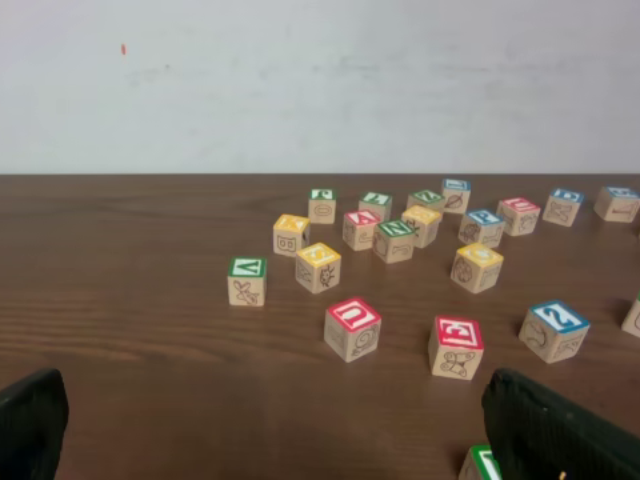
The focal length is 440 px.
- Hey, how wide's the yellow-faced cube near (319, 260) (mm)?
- Measured across, the yellow-faced cube near (319, 260) comes to 39 mm.
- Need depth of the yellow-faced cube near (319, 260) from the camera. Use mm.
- In camera coordinates, the yellow-faced cube near (319, 260) has a depth of 379 mm.
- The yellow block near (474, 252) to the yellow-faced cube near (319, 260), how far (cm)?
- Measured in 3D, the distance from the yellow block near (474, 252) to the yellow-faced cube near (319, 260) is 13.9 cm.
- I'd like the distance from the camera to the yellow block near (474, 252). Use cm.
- From the viewpoint of this photo, the yellow block near (474, 252) is 38.6 cm away.
